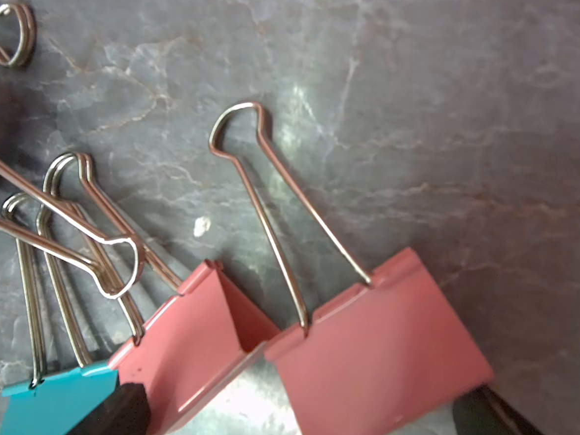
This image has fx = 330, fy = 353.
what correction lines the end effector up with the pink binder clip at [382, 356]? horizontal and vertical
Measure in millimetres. right by 23 and up by 17
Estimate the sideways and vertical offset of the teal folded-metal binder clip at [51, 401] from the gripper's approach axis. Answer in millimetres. left by 90 and down by 23
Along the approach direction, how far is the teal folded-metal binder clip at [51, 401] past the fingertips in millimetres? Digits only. 17
